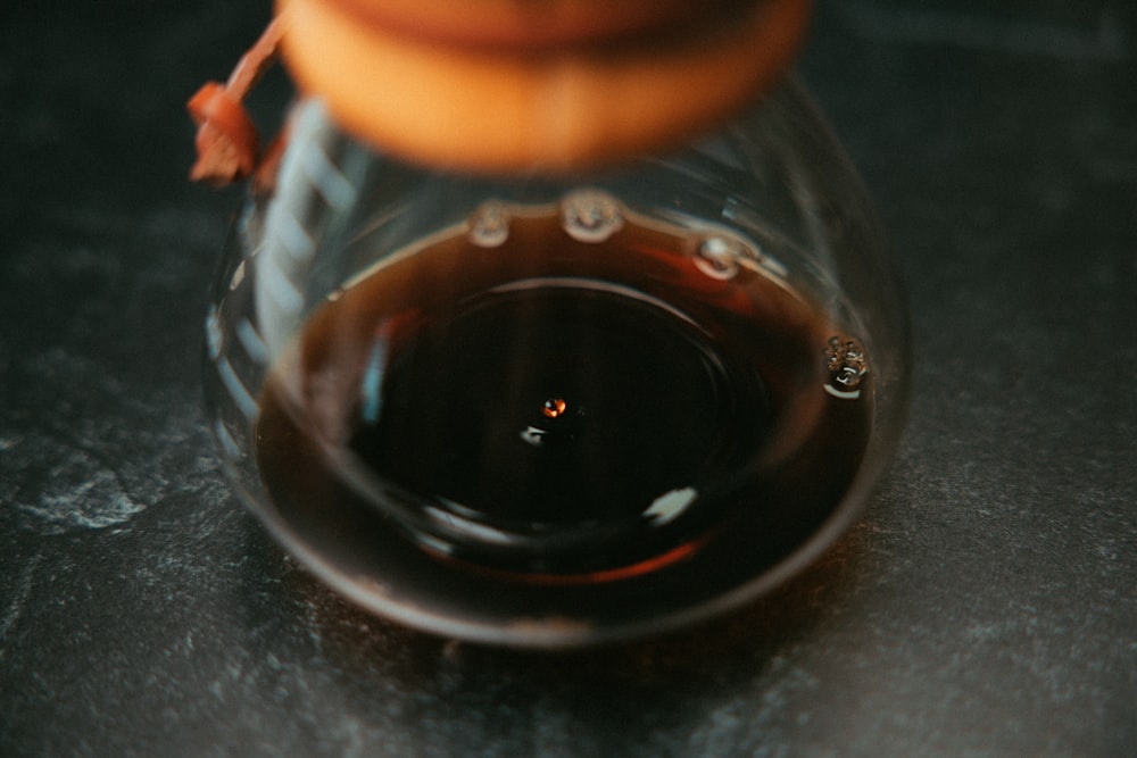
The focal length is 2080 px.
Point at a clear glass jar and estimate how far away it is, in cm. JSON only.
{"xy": [558, 377], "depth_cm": 39.8}
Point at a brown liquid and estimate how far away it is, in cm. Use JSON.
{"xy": [562, 415], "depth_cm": 39.2}
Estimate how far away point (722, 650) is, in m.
0.383
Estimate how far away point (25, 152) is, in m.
0.506
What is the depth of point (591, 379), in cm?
39.8
